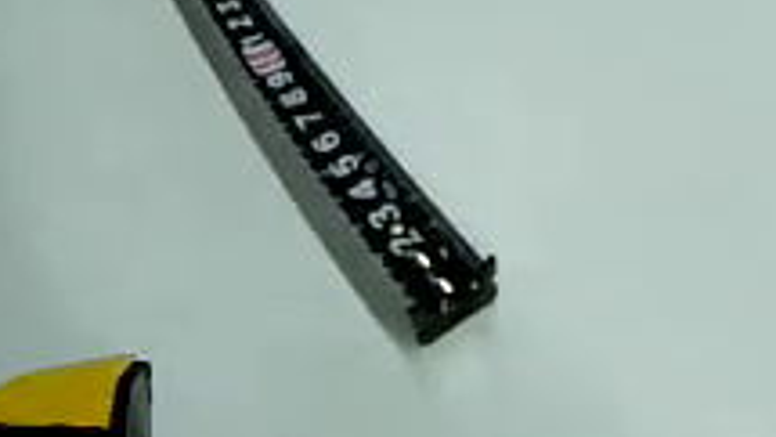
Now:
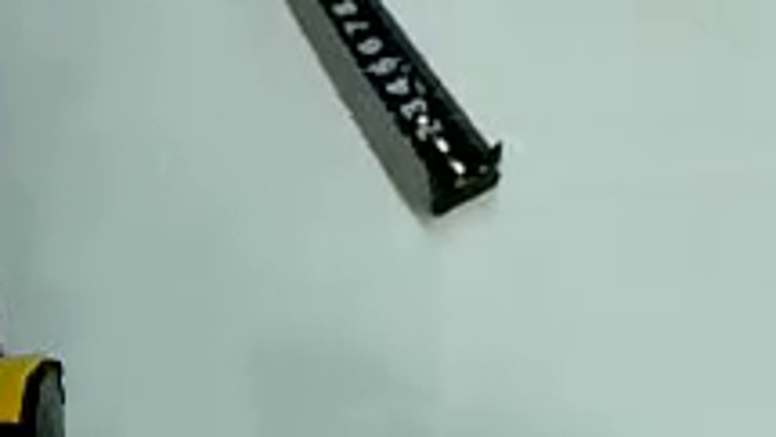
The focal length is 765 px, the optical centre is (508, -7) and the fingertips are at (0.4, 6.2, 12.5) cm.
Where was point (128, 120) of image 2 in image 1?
[58, 247]
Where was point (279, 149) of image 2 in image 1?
[231, 275]
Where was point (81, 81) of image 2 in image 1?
[12, 196]
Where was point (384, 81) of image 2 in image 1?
[345, 184]
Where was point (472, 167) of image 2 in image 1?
[461, 285]
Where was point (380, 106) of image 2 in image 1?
[342, 216]
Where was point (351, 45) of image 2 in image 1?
[304, 142]
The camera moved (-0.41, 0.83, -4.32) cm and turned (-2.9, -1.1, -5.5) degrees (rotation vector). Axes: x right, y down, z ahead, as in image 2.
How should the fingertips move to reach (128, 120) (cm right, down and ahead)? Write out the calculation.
In image 1: (58, 247)
Lens distortion: too large to triangulate
Estimated depth ≈ 23.8 cm
Right of the camera ≈ -13.1 cm
Down from the camera ≈ 4.4 cm
Offset = (right, down, depth) - fingertips = (-13.1, 4.4, 23.8) - (0.4, 6.2, 12.5) = (-13.5, -1.8, 11.3) cm
Would closing now pinch that exact spot? no
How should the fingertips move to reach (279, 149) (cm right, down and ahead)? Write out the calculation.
In image 1: (231, 275)
Lens distortion: too large to triangulate
Estimated depth ≈ 23.6 cm
Right of the camera ≈ -7.4 cm
Down from the camera ≈ 5.0 cm
Offset = (right, down, depth) - fingertips = (-7.4, 5.0, 23.6) - (0.4, 6.2, 12.5) = (-7.8, -1.2, 11.1) cm
Would closing now pinch that exact spot? no
